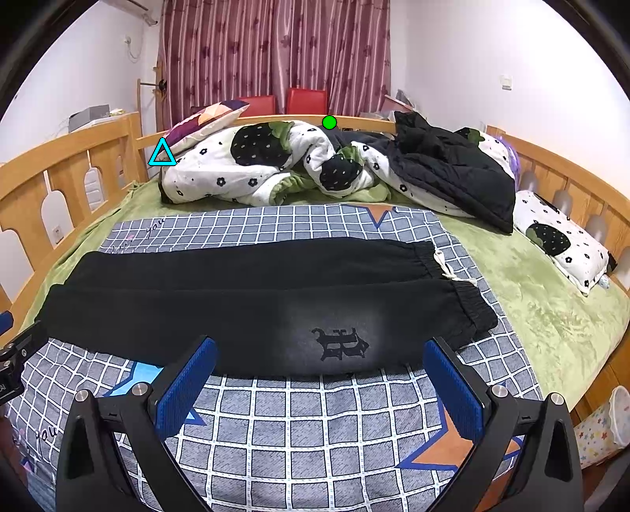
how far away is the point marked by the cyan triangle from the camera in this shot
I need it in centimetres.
About 58.4 centimetres
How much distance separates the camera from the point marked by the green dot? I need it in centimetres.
About 94.4 centimetres
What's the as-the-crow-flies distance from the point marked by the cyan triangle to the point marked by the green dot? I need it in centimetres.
About 70.6 centimetres
